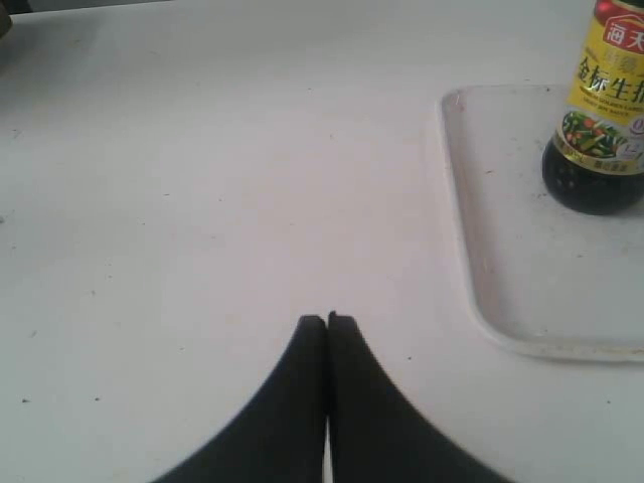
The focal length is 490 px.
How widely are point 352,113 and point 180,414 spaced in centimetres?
28.2

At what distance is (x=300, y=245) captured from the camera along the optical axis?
319 millimetres

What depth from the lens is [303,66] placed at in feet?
1.635

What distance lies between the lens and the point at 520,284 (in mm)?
286

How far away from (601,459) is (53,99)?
1.672 feet

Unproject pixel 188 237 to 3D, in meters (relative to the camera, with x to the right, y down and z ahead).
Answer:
(-0.088, 0.013, 0.330)

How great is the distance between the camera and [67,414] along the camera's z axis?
0.814 ft

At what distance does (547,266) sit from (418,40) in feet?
1.036

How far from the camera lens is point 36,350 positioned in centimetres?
27.4

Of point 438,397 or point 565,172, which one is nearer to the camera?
point 438,397

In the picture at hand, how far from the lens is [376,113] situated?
42.9 centimetres

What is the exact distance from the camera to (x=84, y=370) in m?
0.264

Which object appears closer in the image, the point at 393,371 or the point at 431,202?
the point at 393,371

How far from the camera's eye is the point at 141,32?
1.898ft

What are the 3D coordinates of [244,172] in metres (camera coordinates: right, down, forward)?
(-0.058, -0.036, 0.378)

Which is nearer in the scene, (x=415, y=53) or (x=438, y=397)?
(x=438, y=397)

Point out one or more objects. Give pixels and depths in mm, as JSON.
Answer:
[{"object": "tray", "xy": [503, 293], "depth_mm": 282}]

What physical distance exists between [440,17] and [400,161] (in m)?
0.265
